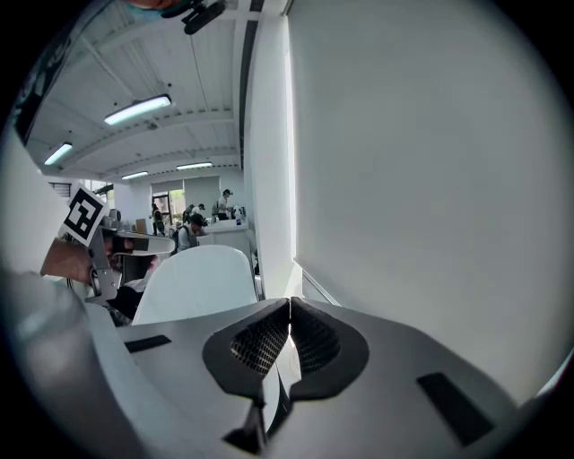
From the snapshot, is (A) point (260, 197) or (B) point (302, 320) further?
(A) point (260, 197)

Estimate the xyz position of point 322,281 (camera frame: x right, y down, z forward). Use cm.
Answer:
(12.0, 18.3, 44.8)

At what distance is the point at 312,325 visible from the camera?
0.075 metres

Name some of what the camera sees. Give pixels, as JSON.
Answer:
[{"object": "white chair", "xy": [197, 277]}]

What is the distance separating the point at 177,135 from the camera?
2.568 metres

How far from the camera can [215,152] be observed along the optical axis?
3.799 m

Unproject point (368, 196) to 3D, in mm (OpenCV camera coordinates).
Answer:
(164, -67, 251)

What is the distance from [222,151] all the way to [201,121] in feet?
6.024

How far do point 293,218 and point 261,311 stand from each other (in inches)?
22.49

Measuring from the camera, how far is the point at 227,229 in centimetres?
158.2

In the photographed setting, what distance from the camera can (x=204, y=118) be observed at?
209.2cm

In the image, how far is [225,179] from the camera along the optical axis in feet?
14.142

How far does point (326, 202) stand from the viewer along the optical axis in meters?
0.398

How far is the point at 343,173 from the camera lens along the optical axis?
0.311 metres

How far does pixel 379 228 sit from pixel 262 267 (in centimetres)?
53.5

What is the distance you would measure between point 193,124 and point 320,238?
3536 mm

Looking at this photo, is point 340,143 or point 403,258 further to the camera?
point 340,143

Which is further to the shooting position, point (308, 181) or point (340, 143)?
point (308, 181)
